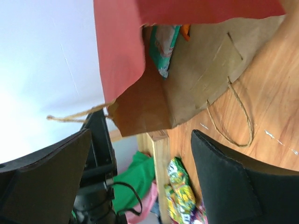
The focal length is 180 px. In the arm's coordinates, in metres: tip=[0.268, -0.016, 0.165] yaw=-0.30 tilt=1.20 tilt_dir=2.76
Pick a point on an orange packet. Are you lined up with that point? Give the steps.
Orange packet: pixel (186, 31)
Going straight down, the gripper lands at: (283, 90)
Gap right in the image ≈ -0.186 m
Gap up in the image ≈ -0.006 m, ignoring height (the point only appears above the landing spot because of the viewpoint)
Image right, in the arm's axes = (cos(yaw), sin(yaw)) = (cos(-0.30), sin(-0.30)) = (0.955, -0.296)
Image up, in the arm's axes = (-sin(yaw), cos(yaw)) = (0.296, 0.955)
Move = gap right · image right + gap up · image up = -0.186 · (0.955, -0.296) + (-0.006) · (0.296, 0.955) = (-0.179, 0.049) m
New position = tip + move = (0.268, -0.016) + (-0.179, 0.049) = (0.089, 0.033) m
Length of the move = √((-0.179)² + 0.049²) = 0.186 m
Lined up (within 0.02 m)? 0.186 ≥ 0.02, so no
